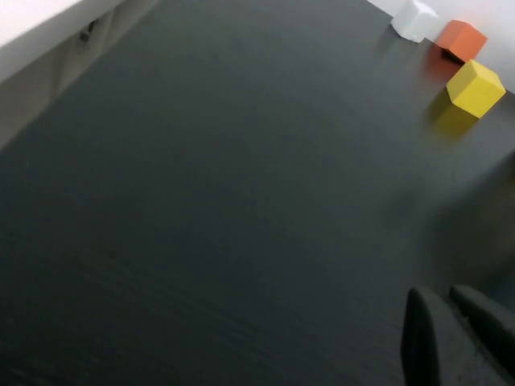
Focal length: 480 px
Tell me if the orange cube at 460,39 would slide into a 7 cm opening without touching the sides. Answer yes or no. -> Yes
